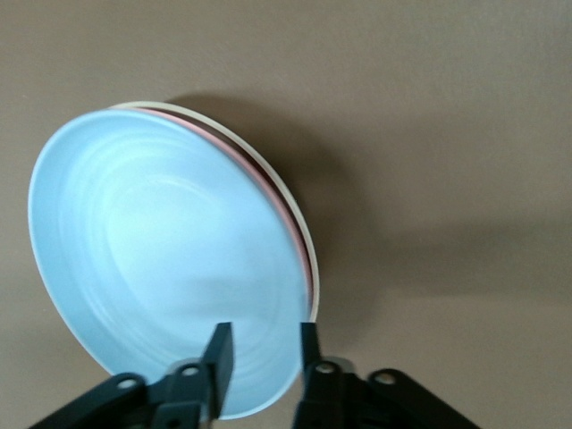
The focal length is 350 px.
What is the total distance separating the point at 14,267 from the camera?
1.052ft

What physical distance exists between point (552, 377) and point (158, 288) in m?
0.24

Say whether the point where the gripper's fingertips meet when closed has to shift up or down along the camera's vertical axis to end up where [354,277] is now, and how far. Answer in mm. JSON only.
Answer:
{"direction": "up", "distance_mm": 23}

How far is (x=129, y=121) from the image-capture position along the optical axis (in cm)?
17.8

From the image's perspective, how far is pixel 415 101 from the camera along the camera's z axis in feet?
0.54

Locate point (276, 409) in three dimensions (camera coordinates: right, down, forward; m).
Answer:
(-0.008, 0.141, 0.249)

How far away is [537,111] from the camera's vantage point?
5.85 inches

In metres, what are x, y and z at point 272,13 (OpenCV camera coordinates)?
(-0.008, -0.102, 0.174)

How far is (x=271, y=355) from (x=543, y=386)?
0.15m

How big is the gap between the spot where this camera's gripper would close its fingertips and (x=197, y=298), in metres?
0.08

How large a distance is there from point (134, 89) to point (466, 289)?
9.04 inches

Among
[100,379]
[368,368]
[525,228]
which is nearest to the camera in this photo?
[525,228]

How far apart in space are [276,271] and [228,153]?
70 millimetres

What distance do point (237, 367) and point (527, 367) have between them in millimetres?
167

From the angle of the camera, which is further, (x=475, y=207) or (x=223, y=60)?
(x=223, y=60)

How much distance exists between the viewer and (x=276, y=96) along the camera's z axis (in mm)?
188

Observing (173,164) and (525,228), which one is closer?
(525,228)

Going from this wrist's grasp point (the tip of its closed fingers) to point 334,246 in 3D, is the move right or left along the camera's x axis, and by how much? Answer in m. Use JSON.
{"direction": "right", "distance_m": 0.038}

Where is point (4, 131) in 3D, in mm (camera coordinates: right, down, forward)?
(-226, -67, 273)

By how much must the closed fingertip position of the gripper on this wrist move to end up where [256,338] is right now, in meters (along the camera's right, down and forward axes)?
(-0.008, 0.015, 0.048)

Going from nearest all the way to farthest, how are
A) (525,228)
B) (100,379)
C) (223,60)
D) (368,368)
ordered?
(525,228), (223,60), (368,368), (100,379)

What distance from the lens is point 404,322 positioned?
0.20 metres

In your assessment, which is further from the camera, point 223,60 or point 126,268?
point 126,268

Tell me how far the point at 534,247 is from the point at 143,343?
24.3cm

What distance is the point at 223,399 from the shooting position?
0.446ft

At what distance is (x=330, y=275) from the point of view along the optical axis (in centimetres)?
21.1

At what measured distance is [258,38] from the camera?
18.0 cm
